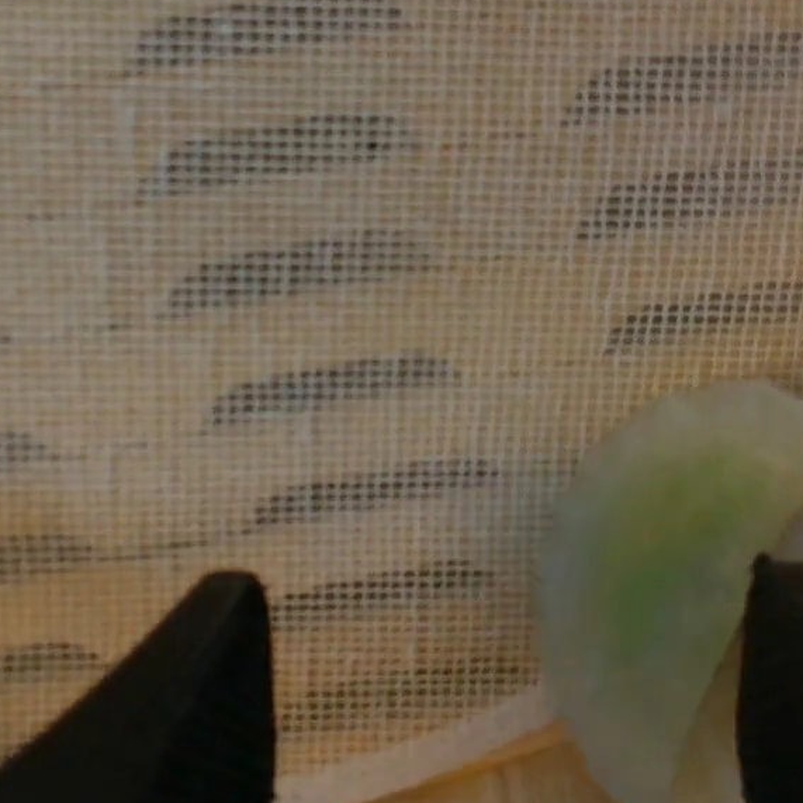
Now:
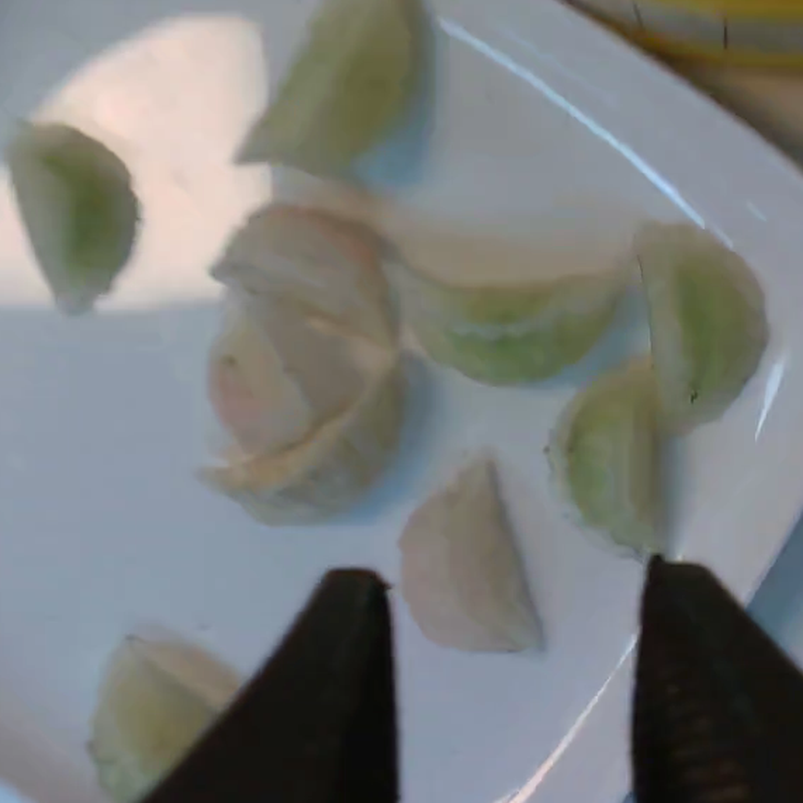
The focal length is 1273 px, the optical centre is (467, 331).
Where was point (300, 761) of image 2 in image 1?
on the gripper
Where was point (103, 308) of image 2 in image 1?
out of view
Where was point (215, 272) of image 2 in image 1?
out of view
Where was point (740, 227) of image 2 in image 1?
out of view
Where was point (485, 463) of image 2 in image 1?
out of view
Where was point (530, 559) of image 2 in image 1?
out of view
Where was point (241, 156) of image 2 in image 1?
out of view
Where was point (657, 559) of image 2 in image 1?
on the gripper
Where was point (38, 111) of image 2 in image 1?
out of view
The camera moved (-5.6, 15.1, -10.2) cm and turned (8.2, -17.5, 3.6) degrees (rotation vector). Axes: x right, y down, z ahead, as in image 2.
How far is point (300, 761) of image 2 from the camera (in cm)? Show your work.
Match in image 1: it moves with the camera, so can't triangulate
Estimated depth ≈ 8.2 cm
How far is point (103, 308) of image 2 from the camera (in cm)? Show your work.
Match in image 1: out of view, so can't triangulate
Estimated depth ≈ 31.6 cm
